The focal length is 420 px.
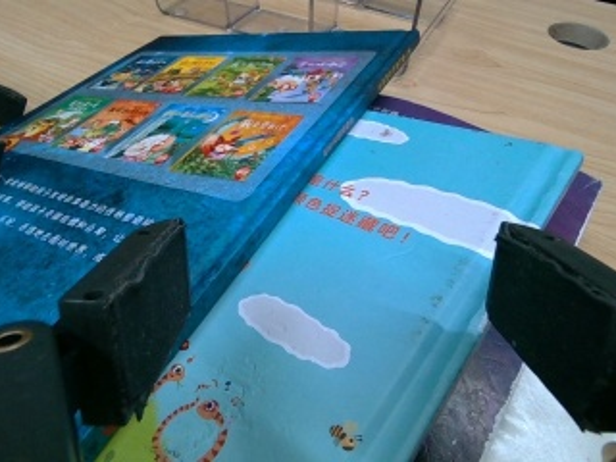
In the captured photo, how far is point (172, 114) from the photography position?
223mm

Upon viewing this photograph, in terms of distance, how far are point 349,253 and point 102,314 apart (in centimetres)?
8.5

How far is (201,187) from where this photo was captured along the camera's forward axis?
0.550 feet

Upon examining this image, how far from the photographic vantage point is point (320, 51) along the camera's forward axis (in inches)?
9.64

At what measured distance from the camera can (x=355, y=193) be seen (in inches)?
6.17

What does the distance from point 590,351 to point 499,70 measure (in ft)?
1.037

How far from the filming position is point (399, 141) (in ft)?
0.576

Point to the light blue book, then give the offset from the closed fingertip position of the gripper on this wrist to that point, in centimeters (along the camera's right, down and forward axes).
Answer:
(397,280), offset (1.9, 0.6, 1.2)

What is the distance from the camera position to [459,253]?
0.128 m

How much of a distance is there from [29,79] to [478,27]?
375 millimetres

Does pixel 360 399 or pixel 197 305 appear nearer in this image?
pixel 360 399

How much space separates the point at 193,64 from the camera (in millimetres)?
271

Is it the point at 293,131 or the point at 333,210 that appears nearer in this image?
the point at 333,210

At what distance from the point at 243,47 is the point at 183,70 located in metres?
0.042

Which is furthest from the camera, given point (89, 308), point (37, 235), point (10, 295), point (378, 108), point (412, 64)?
point (412, 64)

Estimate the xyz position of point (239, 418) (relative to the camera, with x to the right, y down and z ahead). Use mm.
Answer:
(-17, 47, 104)

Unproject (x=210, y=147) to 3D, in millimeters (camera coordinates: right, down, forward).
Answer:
(-44, -38, 189)

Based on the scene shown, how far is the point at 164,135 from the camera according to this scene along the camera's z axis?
0.677 feet
